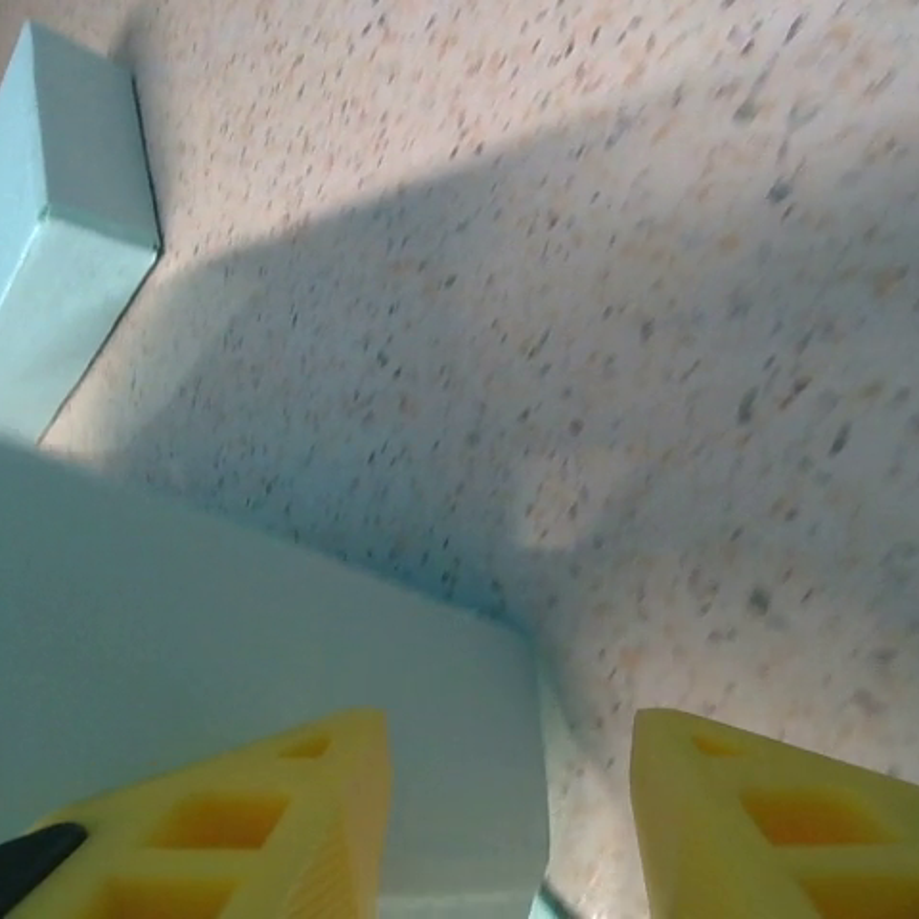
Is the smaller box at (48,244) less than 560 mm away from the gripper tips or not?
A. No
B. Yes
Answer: B.
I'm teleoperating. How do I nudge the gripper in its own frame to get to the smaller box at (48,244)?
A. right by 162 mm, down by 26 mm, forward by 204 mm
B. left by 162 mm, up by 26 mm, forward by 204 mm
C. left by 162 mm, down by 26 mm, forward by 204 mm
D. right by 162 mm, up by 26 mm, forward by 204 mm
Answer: B.
